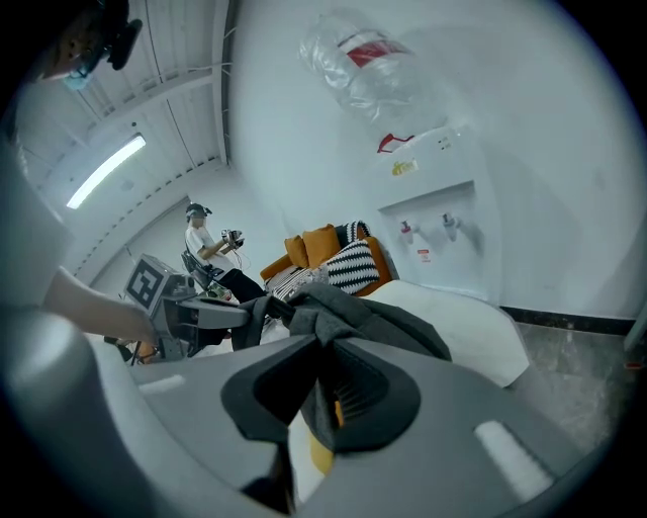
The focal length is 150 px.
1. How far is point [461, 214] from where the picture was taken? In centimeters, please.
~24.2 cm
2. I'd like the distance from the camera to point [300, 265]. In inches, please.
~69.6 in
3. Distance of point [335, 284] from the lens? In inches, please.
~28.9 in
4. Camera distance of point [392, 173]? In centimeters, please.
~29.9 cm
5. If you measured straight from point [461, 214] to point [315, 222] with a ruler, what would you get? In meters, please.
~1.237 m
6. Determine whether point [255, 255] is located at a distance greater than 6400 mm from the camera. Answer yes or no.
No
